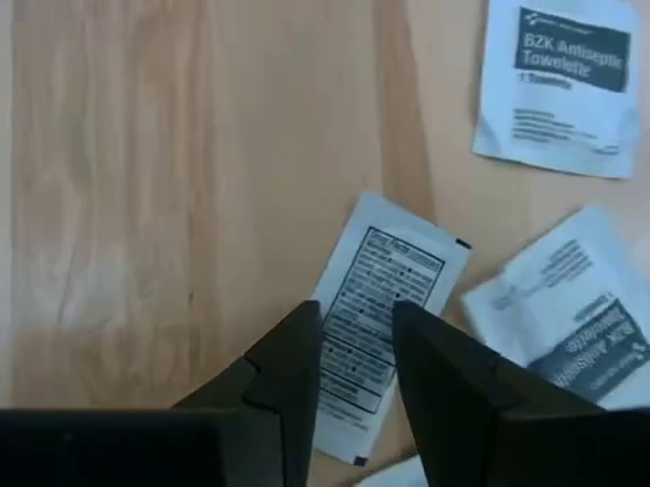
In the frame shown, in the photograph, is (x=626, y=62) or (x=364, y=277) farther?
(x=626, y=62)

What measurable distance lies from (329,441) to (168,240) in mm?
63

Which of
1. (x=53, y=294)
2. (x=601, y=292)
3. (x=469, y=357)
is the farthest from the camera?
(x=601, y=292)

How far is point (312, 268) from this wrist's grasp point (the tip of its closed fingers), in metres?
0.018

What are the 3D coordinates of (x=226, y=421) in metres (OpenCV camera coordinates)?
(-0.008, 0.014, 0.035)

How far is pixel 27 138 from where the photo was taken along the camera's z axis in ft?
0.327

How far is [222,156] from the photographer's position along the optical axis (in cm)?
10.8

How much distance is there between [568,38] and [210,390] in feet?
0.449

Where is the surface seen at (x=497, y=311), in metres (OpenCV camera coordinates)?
(0.046, 0.018, 0.117)

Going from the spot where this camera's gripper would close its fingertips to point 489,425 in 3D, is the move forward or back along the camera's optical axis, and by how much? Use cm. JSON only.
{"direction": "back", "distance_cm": 5.0}

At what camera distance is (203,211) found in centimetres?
10.6

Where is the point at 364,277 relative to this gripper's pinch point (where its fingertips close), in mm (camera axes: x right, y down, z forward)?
(2, -11, 2)

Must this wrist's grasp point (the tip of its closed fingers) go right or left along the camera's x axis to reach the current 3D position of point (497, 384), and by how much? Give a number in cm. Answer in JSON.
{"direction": "right", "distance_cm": 1.7}

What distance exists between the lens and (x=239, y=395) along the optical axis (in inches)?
2.39

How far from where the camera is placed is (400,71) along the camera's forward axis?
0.387ft

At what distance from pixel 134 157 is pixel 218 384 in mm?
65

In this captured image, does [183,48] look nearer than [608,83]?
Yes

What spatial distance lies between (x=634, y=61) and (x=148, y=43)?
0.140 m

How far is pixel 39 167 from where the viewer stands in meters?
0.100

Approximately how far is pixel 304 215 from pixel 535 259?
0.214 feet

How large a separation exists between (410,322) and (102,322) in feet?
0.229

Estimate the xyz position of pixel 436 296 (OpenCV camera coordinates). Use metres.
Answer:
(0.029, 0.014, 0.115)

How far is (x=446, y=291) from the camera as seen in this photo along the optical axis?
0.115m

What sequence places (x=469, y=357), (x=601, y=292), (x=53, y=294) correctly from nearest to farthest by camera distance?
(x=469, y=357) < (x=53, y=294) < (x=601, y=292)

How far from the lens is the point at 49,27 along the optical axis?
10.2 centimetres

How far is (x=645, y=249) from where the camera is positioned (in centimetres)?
12.9

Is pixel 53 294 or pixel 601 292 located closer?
pixel 53 294
